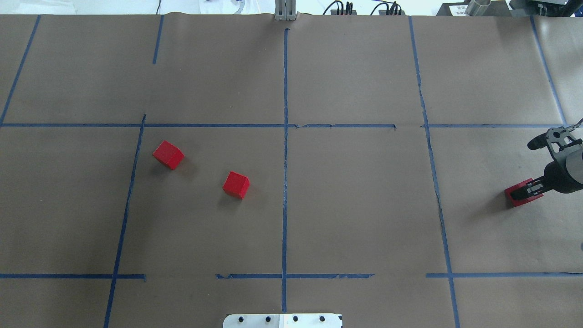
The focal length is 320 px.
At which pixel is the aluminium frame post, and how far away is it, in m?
(285, 10), 0.991 m
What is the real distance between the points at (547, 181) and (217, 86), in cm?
85.1
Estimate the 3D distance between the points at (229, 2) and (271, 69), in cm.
43.1
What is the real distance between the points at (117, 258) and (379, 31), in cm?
98.9
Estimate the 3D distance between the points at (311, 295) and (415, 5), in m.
1.097
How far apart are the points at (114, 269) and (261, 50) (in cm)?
72.6
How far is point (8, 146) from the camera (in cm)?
86.0
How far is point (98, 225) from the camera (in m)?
0.793
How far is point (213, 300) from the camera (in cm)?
73.6
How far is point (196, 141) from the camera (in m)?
0.883
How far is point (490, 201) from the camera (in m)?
0.826
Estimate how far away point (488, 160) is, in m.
0.862
